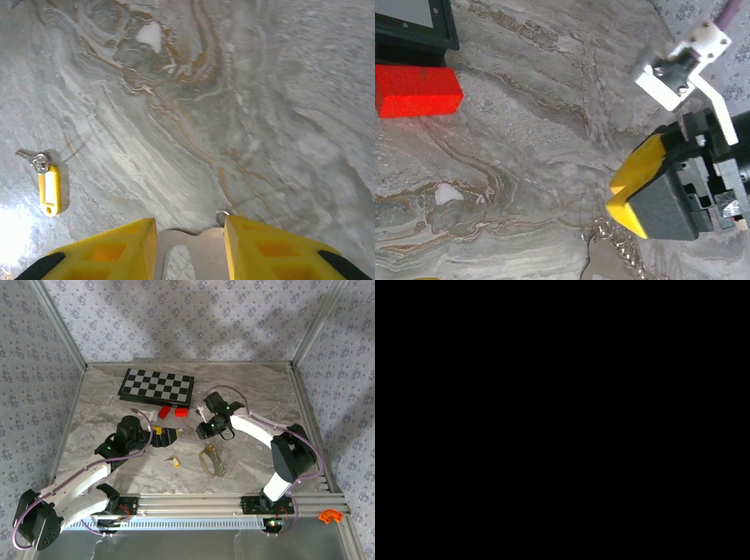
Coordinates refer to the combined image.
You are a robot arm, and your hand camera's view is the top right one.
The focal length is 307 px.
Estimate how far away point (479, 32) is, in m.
0.339
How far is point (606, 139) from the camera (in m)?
0.401
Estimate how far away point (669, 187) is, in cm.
19.5
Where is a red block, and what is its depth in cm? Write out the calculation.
Position in the image: (416, 92)
Endpoints: (416, 66), (416, 116)
Apparent size = 116 - 66 = 50 px
Actual size ≈ 4.0 cm
Distance = focal length · actual size / apparent size = 307 · 4.0 / 50 = 24.6 cm
